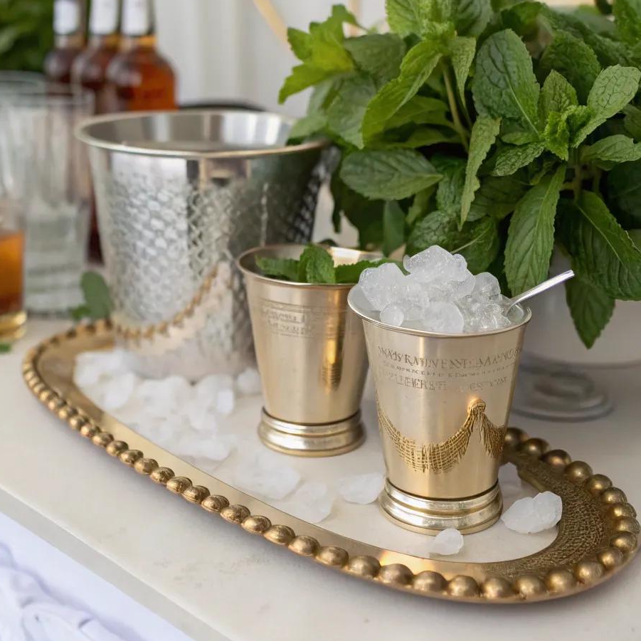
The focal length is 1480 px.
Q: How far is point <205, 309> from where the picture was taken?
A: approx. 105.2 centimetres
Q: Find the depth of the hammered silver ice bucket located at <194, 225>.
A: approx. 104.2 centimetres
Q: Check whether the distance from the camera to point <123, 472> exceeds 70 centimetres.
A: yes
Q: How far does point <472, 460> lie from the point of view of this shot?
A: approx. 87.3 centimetres
